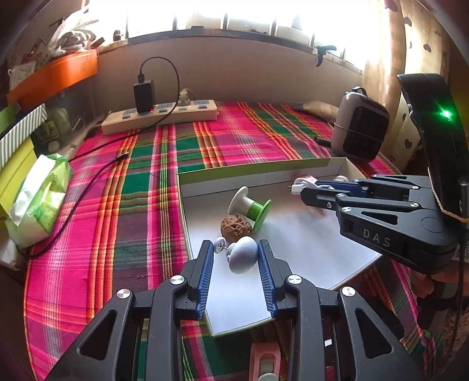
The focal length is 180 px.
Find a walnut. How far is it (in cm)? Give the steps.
Location: (235, 226)
Edge pixels: (221, 233), (248, 221)
Span in pixels = √((248 - 221)² + (233 - 221)²) = 30 px
Physical span ≈ 2.5 cm
Depth = focal length · physical span / span in pixels = 180 · 2.5 / 30 = 15.0 cm
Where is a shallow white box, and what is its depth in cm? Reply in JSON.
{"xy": [303, 236], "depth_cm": 17.6}
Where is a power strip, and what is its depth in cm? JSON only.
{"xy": [199, 110], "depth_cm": 32.7}
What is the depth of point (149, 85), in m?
0.28
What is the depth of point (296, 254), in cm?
16.2
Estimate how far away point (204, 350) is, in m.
0.10
